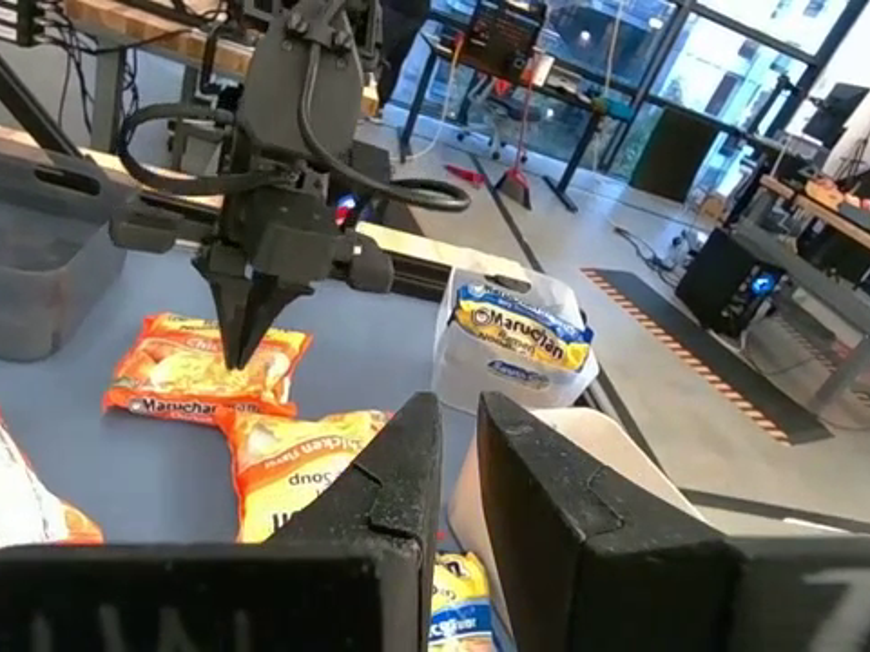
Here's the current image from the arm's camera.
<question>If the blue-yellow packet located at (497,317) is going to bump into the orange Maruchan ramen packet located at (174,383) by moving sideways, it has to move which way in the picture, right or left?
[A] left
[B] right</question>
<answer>[A] left</answer>
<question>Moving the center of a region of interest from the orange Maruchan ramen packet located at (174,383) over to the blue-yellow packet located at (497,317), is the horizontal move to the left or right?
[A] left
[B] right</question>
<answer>[B] right</answer>
